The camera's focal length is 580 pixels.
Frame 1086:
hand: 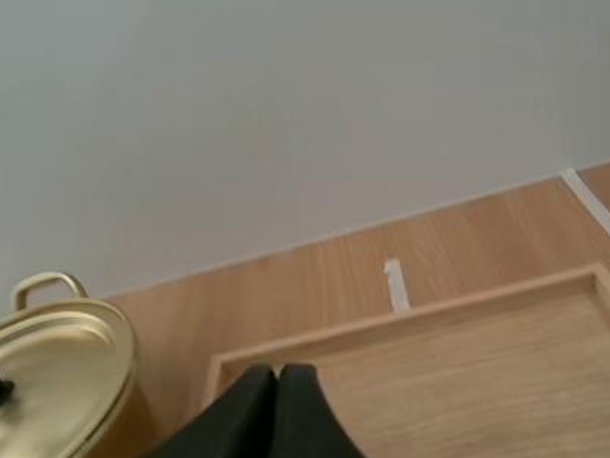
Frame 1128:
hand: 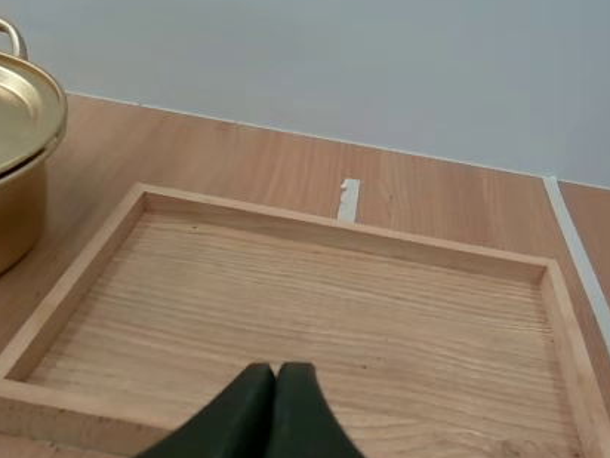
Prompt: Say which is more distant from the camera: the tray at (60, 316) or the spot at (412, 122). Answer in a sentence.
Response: Of the tray at (60, 316) and the spot at (412, 122), the one farther from the camera is the spot at (412, 122).

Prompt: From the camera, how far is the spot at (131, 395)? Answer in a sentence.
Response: The camera sees the spot at (131, 395) at a depth of 0.250 metres.

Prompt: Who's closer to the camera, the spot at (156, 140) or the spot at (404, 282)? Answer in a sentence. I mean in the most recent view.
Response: Between the spot at (156, 140) and the spot at (404, 282), the one closer to the camera is the spot at (404, 282).

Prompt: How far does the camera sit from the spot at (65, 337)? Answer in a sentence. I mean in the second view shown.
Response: The depth of the spot at (65, 337) is 0.271 metres.

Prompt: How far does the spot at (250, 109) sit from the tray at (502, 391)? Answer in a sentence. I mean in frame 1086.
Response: The distance of the tray at (502, 391) from the spot at (250, 109) is about 0.276 metres.

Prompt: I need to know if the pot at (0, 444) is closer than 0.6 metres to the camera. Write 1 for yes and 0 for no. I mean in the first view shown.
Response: 1

